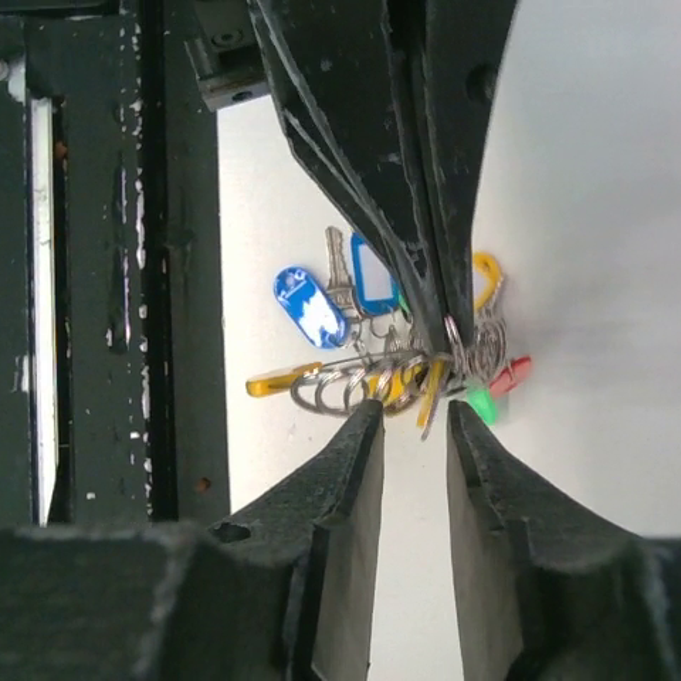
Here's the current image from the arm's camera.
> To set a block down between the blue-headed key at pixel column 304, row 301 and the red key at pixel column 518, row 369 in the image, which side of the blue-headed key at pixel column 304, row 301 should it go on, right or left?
Right.
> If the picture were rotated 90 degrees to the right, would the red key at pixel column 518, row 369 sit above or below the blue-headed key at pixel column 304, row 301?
Below.
